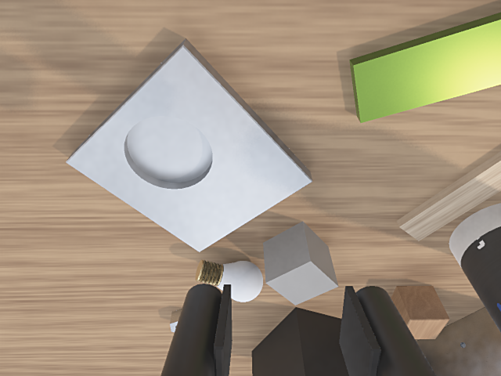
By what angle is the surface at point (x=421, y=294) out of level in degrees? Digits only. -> 90
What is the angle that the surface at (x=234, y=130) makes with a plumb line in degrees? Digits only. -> 90
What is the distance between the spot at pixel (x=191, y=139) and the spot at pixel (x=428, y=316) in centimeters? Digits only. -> 19.5
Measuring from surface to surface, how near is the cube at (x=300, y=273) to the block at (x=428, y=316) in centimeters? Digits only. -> 7.1
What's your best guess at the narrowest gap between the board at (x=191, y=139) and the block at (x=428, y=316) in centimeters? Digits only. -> 12.7
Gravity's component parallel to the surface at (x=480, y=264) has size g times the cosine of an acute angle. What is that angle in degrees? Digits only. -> 0
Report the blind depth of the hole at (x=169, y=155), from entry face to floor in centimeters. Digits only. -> 0.5
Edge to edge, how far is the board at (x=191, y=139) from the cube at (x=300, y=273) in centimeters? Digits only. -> 2.7
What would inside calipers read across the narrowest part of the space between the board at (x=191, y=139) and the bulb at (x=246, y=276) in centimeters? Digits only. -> 0.7
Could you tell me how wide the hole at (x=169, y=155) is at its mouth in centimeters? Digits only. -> 4.1
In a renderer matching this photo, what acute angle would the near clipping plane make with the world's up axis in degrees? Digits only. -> 51
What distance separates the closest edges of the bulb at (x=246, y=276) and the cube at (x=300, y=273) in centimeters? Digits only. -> 1.1
